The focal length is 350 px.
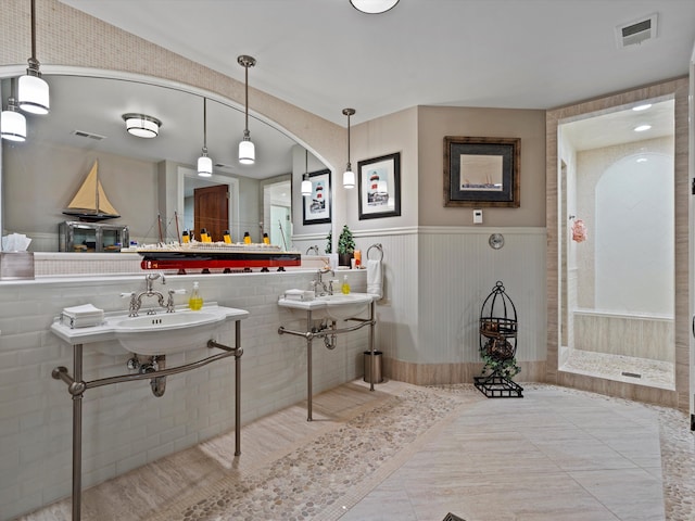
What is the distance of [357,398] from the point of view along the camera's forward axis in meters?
2.88

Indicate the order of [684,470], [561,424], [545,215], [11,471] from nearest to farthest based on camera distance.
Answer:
[11,471], [684,470], [561,424], [545,215]

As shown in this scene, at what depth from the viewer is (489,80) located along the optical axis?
273cm

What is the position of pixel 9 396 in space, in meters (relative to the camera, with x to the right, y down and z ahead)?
(-1.45, 0.58, 1.51)

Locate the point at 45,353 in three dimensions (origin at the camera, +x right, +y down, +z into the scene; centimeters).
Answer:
(-138, 42, 161)

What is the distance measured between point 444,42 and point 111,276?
2467mm

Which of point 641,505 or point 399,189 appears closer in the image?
point 641,505

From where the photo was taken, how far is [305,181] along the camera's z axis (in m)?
3.34

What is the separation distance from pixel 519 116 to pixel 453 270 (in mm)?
1533

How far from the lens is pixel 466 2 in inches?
74.0

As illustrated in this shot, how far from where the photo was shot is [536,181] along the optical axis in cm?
322

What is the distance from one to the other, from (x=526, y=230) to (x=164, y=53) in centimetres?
316

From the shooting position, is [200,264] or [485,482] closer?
[485,482]

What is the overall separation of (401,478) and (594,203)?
3856mm

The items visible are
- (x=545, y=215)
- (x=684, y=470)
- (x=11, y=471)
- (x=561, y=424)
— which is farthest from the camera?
(x=545, y=215)

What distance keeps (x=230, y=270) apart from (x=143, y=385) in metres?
0.90

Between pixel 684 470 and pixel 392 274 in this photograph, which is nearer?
pixel 684 470

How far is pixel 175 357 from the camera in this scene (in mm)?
2082

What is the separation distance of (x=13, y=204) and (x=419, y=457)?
99.8 inches

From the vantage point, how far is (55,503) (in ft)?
5.31

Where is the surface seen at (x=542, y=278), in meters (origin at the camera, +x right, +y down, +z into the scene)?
(1.79, 0.16, 3.24)

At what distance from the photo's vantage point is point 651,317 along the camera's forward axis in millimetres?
3754

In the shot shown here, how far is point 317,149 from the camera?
3371 millimetres
